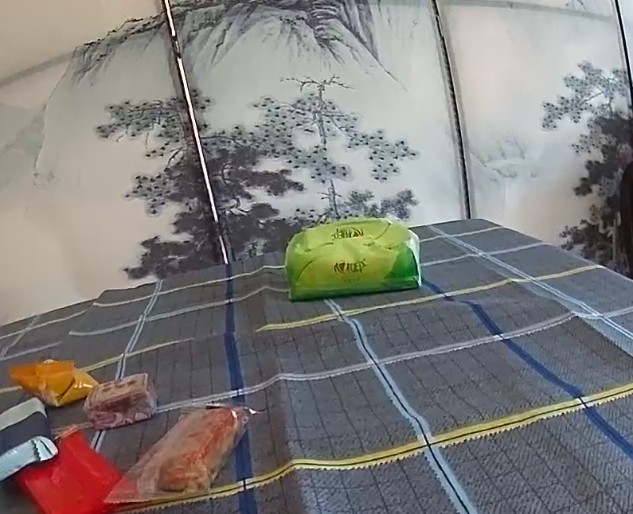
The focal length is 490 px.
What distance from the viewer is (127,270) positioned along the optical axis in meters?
0.83

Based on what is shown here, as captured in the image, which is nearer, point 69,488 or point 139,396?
point 69,488

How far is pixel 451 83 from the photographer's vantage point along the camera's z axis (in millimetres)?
887

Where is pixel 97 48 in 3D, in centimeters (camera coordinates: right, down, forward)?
(-35.3, -37.8, 73.2)

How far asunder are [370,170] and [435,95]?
0.655 feet

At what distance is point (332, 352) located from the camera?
1.239 ft

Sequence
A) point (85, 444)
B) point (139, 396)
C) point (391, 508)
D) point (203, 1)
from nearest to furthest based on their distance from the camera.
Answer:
point (391, 508)
point (85, 444)
point (139, 396)
point (203, 1)

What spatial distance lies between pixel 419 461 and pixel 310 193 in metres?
0.67

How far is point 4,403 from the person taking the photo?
0.38 metres

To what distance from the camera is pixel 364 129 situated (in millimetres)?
867

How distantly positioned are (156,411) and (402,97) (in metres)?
0.73

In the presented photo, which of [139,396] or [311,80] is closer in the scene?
[139,396]

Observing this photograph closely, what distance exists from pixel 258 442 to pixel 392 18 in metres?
0.81

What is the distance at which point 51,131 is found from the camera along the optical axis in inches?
29.60

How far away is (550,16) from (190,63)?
0.73 m

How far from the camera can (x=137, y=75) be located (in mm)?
754

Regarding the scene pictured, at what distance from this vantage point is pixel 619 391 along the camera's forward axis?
26.5 cm

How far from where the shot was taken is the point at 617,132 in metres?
0.95

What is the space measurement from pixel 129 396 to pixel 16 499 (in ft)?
0.36

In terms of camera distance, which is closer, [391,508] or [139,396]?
[391,508]

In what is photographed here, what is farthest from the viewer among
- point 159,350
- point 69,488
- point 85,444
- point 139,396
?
point 159,350

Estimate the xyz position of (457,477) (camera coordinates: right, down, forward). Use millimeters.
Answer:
(73, 106, 220)

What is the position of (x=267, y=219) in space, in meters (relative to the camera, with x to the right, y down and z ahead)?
(-0.084, -0.067, 0.854)
